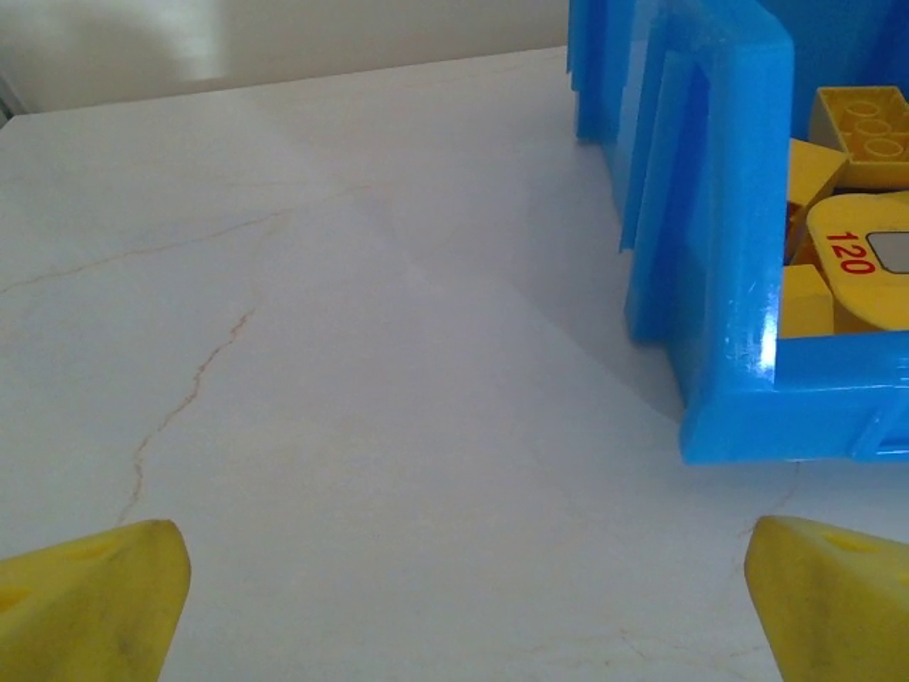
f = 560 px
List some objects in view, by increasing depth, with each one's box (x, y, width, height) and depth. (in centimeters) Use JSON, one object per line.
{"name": "blue plastic bin", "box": [568, 0, 341, 463], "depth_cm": 13.6}
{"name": "yellow toy brick", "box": [778, 264, 56, 74], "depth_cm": 16.0}
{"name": "yellow toy brick", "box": [807, 193, 102, 139], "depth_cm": 17.1}
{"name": "yellow toy brick", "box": [785, 139, 63, 124], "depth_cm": 19.4}
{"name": "yellow toy brick", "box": [810, 87, 99, 102], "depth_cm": 23.1}

